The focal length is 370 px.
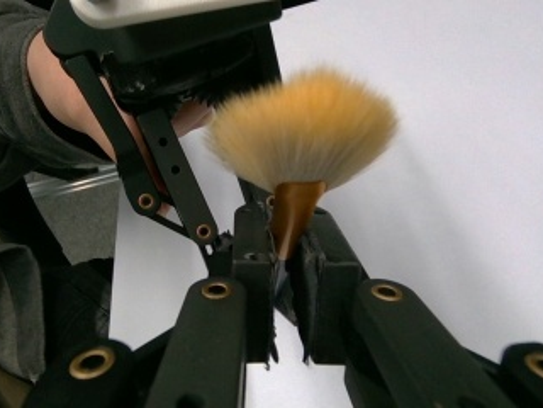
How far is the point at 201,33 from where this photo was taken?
0.114 meters

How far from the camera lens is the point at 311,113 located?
0.241 ft

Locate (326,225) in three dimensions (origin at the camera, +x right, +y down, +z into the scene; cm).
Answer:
(1.3, 0.5, 9.2)

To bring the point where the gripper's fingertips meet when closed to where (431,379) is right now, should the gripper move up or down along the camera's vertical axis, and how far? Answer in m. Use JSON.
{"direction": "down", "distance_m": 0.016}

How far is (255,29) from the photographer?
0.134 metres

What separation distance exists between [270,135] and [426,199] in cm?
21.8

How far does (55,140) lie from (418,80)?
297mm

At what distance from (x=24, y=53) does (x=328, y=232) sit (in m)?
0.191

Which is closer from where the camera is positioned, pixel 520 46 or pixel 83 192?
pixel 520 46

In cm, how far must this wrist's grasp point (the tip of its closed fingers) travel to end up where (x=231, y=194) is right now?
18.5

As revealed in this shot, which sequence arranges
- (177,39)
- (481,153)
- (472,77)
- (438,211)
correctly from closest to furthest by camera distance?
(177,39) < (438,211) < (481,153) < (472,77)

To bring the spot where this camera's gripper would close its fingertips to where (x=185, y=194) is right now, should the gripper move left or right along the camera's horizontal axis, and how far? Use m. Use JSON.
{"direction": "left", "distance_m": 0.033}

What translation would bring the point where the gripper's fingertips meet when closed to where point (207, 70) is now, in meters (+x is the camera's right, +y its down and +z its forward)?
(-0.023, -0.054, 0.017)

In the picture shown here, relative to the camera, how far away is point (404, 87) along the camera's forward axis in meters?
0.335

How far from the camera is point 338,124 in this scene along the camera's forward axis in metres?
0.074

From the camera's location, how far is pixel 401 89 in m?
0.334

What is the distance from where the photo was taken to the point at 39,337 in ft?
0.890

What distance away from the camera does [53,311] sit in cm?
32.2

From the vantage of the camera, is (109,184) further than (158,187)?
Yes

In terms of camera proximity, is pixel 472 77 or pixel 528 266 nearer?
pixel 528 266

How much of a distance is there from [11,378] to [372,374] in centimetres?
34.7

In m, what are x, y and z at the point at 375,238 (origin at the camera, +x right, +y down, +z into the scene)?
(0.069, 0.023, 0.252)

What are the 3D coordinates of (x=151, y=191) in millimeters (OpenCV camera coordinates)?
(-44, -5, 131)

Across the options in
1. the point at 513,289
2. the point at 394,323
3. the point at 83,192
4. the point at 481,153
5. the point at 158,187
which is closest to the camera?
the point at 394,323

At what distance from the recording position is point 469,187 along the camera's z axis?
10.41 inches

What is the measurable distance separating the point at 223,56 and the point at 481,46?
0.315m

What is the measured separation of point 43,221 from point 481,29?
563mm
